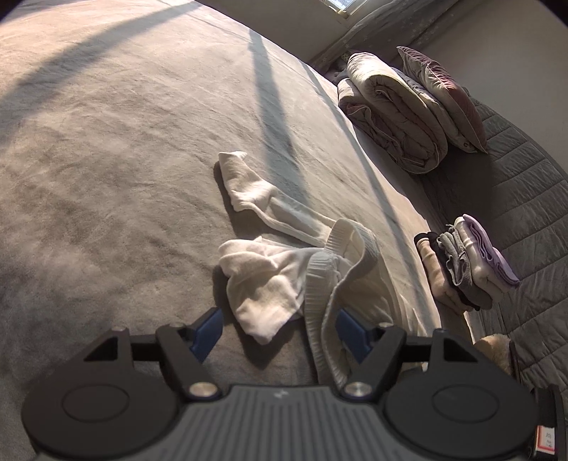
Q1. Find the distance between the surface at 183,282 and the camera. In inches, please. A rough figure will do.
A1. ~7 in

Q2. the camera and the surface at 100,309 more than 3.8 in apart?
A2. Yes

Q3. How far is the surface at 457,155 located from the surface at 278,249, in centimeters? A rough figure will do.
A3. ~122 cm

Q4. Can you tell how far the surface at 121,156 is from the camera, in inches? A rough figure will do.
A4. ~7 in

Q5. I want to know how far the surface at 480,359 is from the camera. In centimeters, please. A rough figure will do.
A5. ~6 cm

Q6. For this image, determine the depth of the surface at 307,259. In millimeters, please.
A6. ~240 mm

